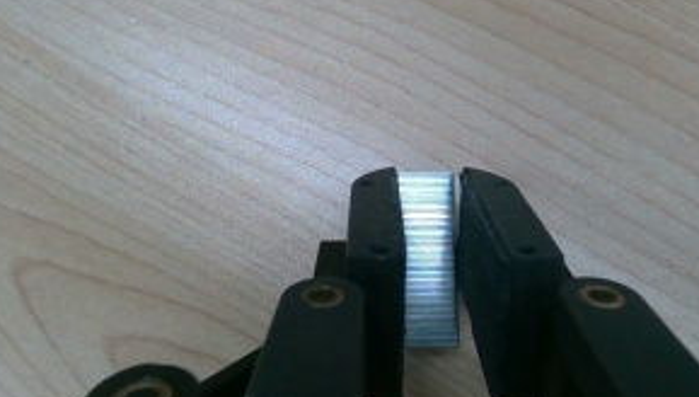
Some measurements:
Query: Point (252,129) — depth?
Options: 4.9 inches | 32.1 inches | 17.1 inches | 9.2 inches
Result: 4.9 inches
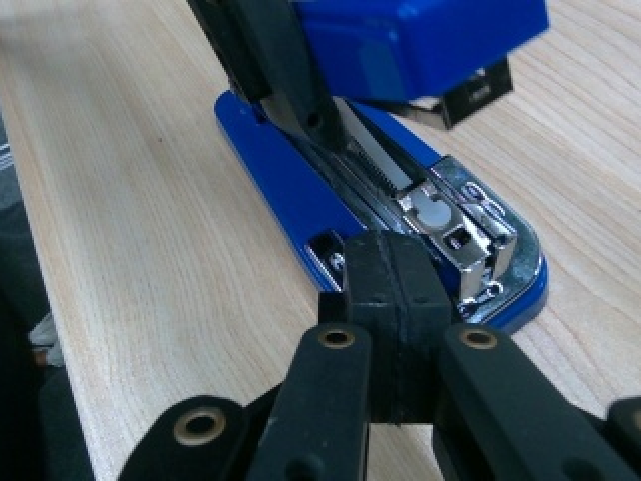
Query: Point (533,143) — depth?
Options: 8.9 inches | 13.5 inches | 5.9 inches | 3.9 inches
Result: 5.9 inches
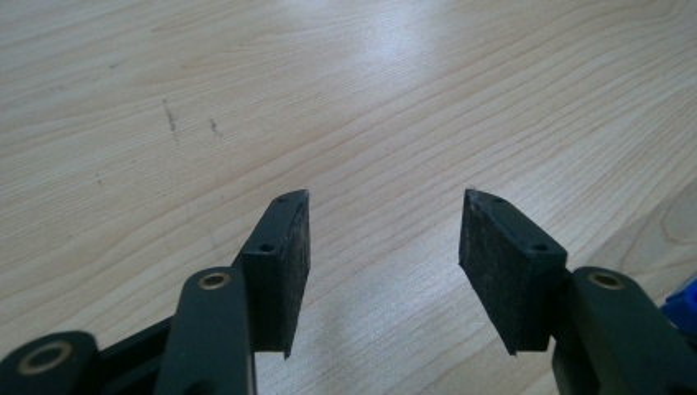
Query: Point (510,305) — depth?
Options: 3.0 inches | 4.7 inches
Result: 3.0 inches
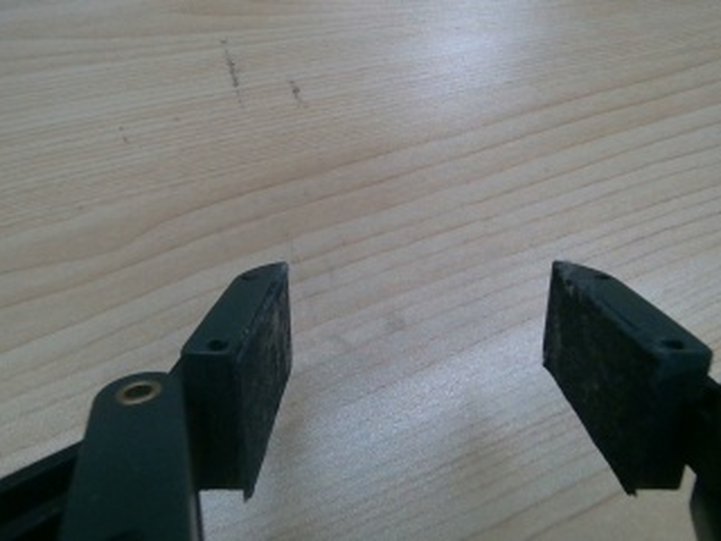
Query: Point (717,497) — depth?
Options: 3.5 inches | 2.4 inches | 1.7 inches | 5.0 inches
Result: 2.4 inches
